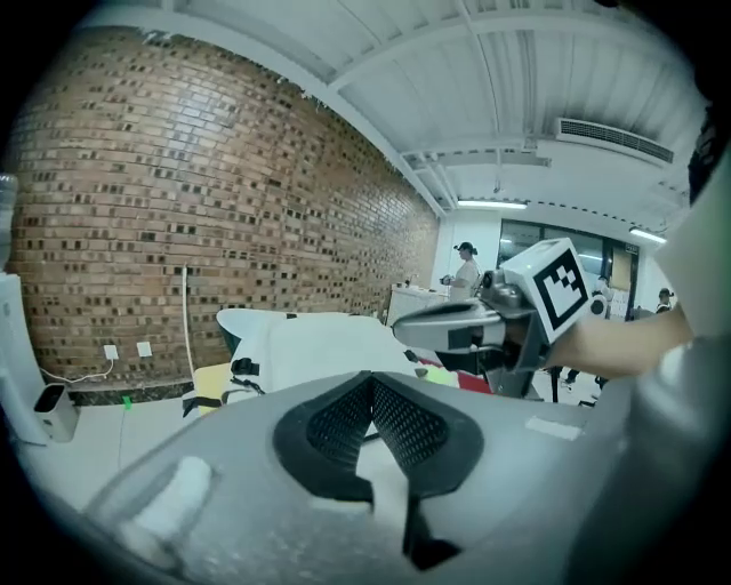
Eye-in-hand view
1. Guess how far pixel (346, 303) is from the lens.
72.5 inches.
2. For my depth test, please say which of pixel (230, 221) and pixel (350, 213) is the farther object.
Pixel (350, 213).
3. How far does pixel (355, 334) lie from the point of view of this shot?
15.1 inches.
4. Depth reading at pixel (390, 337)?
16.3 inches.
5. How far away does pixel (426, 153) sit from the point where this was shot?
75.7 inches.
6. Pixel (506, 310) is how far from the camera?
4.8 inches.
